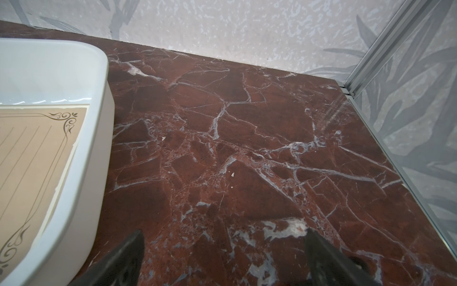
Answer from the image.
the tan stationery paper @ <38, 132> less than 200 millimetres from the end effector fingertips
no

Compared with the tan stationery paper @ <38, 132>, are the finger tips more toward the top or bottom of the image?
bottom

